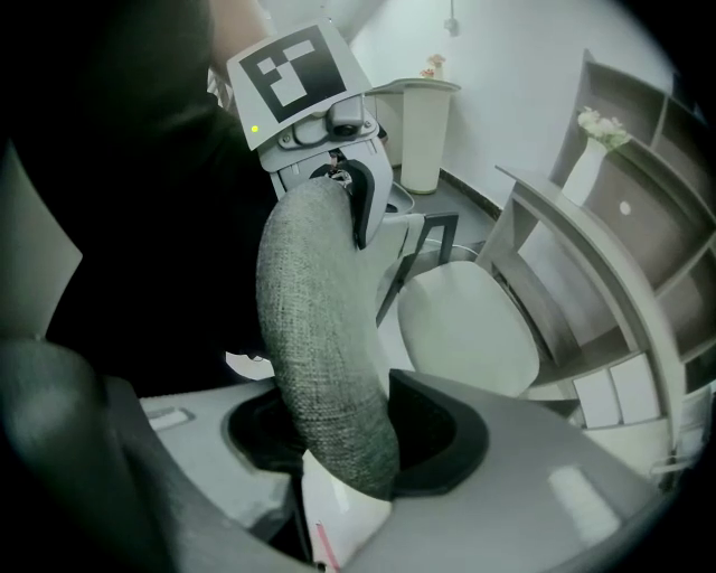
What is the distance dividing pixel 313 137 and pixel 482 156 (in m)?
1.371

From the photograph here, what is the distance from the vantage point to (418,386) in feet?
0.247

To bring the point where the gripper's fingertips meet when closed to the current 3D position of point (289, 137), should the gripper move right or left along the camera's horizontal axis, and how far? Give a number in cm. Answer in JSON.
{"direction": "left", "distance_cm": 4.8}

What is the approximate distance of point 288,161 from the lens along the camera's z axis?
0.381ft

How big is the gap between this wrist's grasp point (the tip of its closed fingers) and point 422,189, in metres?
1.379

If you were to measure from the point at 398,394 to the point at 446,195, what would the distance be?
1.444m

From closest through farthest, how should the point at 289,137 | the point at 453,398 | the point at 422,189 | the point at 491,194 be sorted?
the point at 453,398, the point at 289,137, the point at 491,194, the point at 422,189

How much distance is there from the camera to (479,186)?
96.6cm

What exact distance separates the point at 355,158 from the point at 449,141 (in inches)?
62.97

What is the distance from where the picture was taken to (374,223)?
17.6cm

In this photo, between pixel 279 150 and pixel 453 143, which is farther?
pixel 453 143

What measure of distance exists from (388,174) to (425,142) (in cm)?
117.7

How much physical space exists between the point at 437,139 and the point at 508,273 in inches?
37.48

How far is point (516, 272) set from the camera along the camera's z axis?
68.8 cm

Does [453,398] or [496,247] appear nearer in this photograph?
[453,398]

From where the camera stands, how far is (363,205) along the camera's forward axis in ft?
0.546

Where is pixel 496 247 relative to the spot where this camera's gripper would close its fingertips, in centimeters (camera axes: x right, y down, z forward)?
(66.1, -23.3, 56.3)

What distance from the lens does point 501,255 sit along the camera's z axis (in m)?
0.733

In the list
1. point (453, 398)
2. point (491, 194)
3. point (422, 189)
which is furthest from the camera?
point (422, 189)

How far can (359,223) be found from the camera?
0.177 m

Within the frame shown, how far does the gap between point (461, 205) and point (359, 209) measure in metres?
1.233

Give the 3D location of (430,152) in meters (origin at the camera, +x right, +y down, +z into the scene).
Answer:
(0.479, -0.904, 0.924)

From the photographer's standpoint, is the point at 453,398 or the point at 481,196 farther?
the point at 481,196

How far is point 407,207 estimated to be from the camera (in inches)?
36.31

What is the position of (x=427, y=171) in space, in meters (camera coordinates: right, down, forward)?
(0.491, -0.821, 1.033)

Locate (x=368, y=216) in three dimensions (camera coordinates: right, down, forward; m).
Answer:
(0.009, -0.073, 0.170)

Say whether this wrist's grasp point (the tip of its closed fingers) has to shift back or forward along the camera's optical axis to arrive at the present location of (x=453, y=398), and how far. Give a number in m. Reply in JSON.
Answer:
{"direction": "back", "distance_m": 0.047}
